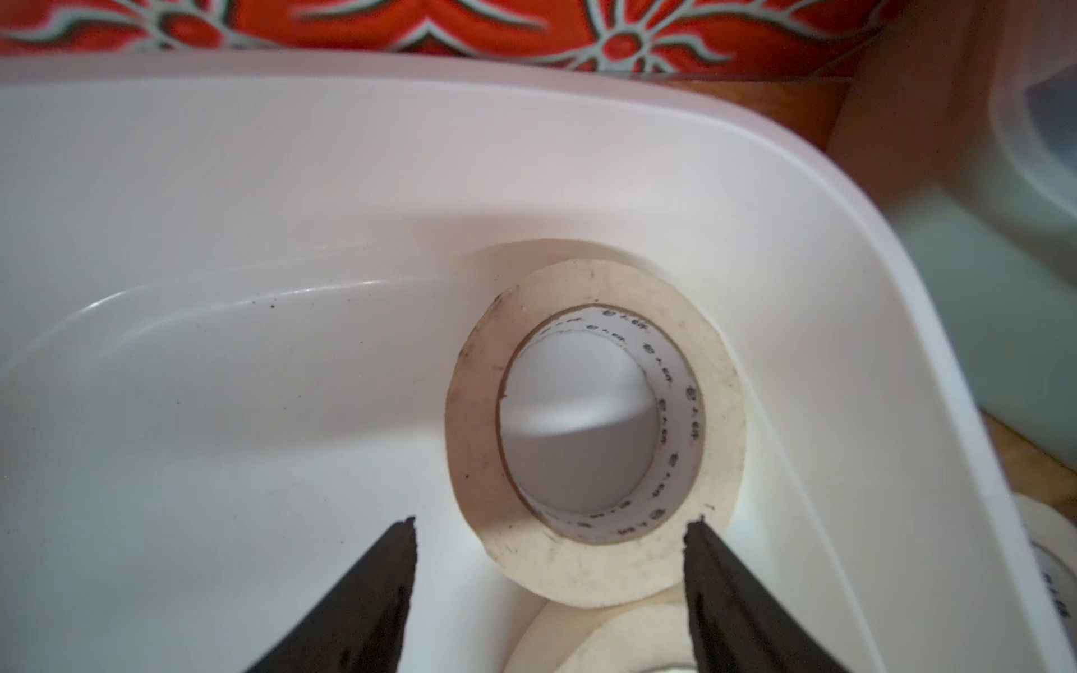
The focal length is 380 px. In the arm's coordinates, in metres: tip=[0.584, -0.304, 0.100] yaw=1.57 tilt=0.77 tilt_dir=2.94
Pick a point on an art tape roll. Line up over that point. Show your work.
Art tape roll: at (589, 559)
Going straight down, the gripper lands at: (525, 514)
Error right in the picture ≈ 0.022 m
Error up in the picture ≈ -0.014 m
Picture right, in the arm's axes = (cos(yaw), sin(yaw)) = (cos(1.57), sin(1.57)) = (0.001, 1.000)
Picture up, in the arm's axes = (-sin(yaw), cos(yaw)) = (-1.000, 0.001)
Move = error right × picture right + error up × picture up = 0.022 × (0.001, 1.000) + (-0.014) × (-1.000, 0.001) = (0.014, 0.022) m
New position = tip + move = (0.584, -0.304) + (0.014, 0.022) = (0.598, -0.282) m
Distance to move = √(0.014² + 0.022²) = 0.026 m
Already lined up (within 0.02 m)? 0.026 ≥ 0.02, so no
